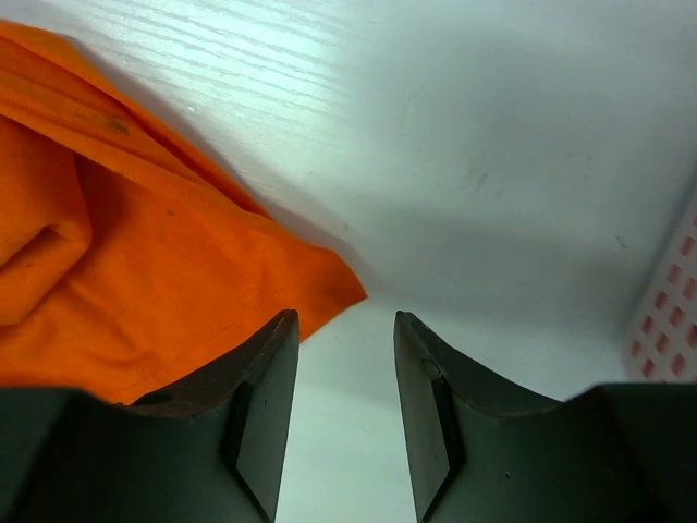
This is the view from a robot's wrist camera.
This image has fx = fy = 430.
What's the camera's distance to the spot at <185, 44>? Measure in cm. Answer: about 14.7 cm
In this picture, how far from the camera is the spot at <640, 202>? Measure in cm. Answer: about 16.0 cm
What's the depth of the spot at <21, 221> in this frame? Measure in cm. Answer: about 13.2 cm
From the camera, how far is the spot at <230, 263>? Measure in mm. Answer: about 173 mm
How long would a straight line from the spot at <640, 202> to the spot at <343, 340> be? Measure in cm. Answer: about 12.9 cm
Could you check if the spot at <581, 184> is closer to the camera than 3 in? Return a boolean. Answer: false
